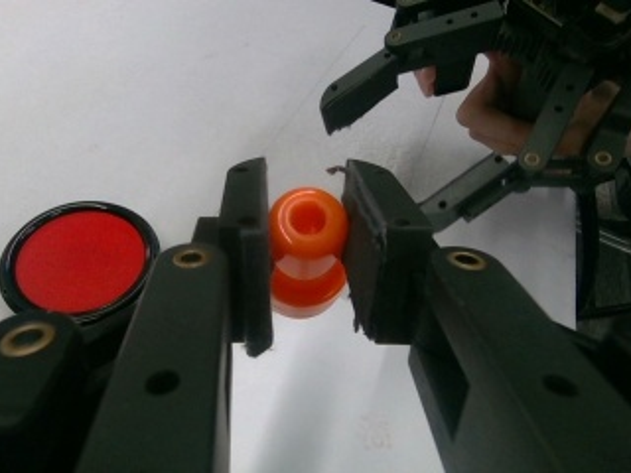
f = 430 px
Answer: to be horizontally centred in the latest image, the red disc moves right.
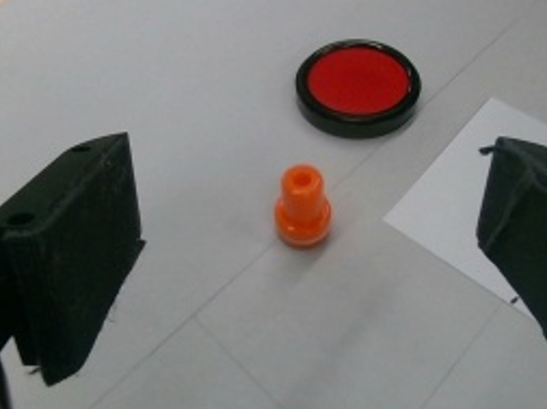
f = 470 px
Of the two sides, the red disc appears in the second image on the right.
